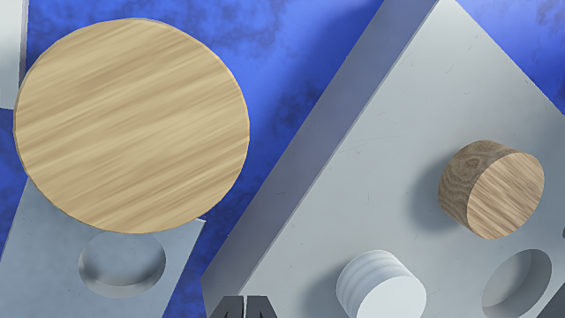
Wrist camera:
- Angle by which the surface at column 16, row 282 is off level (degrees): 0 degrees
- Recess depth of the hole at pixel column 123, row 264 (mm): 7 mm
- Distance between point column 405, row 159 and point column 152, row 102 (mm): 84 mm
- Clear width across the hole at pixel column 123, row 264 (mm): 28 mm
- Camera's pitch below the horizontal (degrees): 64 degrees
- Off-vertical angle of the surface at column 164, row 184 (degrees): 90 degrees
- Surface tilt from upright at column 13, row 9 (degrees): 90 degrees
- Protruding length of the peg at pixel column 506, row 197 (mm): 14 mm
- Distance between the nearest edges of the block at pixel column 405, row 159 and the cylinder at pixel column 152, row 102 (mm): 29 mm
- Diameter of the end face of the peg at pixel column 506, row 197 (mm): 32 mm
